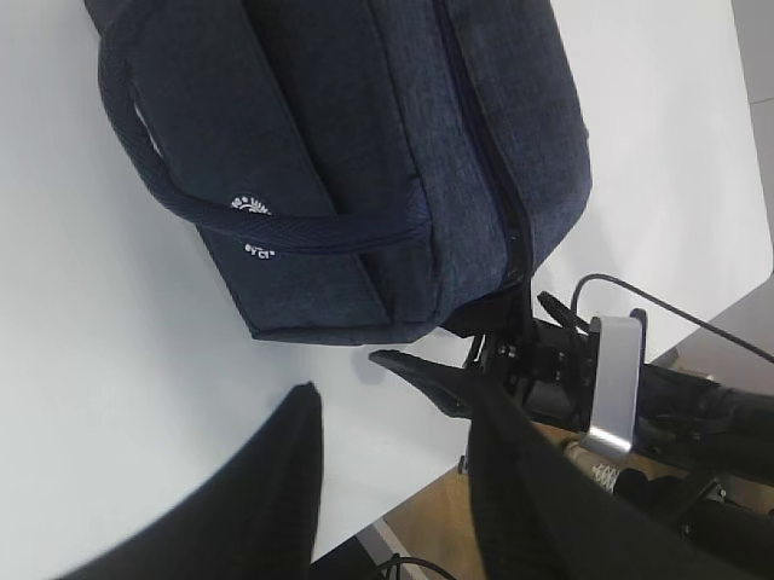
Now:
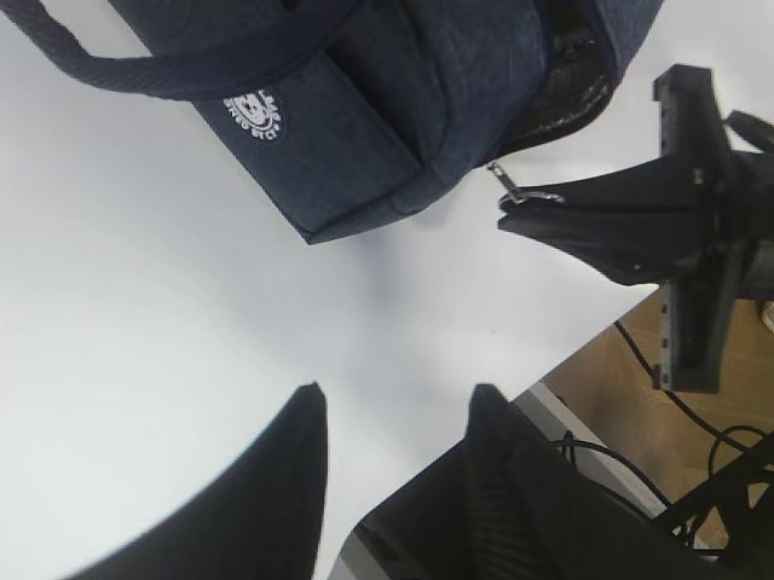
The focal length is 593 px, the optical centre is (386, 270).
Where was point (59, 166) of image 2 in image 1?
[37, 220]
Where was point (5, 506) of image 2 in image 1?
out of view
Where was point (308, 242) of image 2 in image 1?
[254, 336]
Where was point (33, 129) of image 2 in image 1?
[22, 182]
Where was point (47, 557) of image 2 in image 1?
out of view
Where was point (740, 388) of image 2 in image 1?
hidden
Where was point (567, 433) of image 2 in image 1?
[395, 554]
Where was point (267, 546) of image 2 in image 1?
on the gripper
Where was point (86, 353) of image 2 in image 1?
[6, 408]
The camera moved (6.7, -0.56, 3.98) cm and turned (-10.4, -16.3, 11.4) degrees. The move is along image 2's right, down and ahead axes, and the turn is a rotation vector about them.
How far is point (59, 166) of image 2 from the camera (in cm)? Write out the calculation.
Match in image 1: (37, 220)
Lens distortion: small
Corrected for the turn = (37, 220) rotated by (10.4, 16.3, -11.4) degrees = (218, 170)
Parallax in x = 218 - 59 = 159 px
Pixels from centre = 218 - 386 = -168 px
Depth = (focal length * move right - pixels from centre * move ahead) / parallax = (593 * 6.7 - (-168) * 3.98) / 159 = (3973.1 - (-668.64)) / 159 = 4641.74 / 159 = 29.2 cm
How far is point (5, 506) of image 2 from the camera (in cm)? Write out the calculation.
Match in image 1: out of view, so can't triangulate
Estimated depth ~ 29.5 cm
